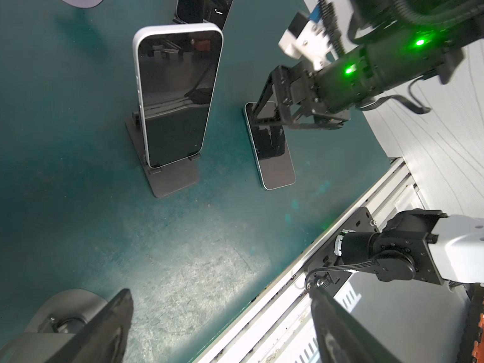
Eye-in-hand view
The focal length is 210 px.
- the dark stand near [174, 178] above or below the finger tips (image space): Above.
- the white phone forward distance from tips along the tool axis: 5.7 in.
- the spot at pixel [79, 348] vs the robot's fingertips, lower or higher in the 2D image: Lower.
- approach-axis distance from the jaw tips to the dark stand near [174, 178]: 8.3 in.
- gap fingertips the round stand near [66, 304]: 9.1 in.
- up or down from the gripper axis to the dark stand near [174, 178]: Down.
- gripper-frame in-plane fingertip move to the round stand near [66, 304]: Left 6.6 in; down 5.1 in.
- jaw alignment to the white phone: Left 1.5 in; up 2.5 in.
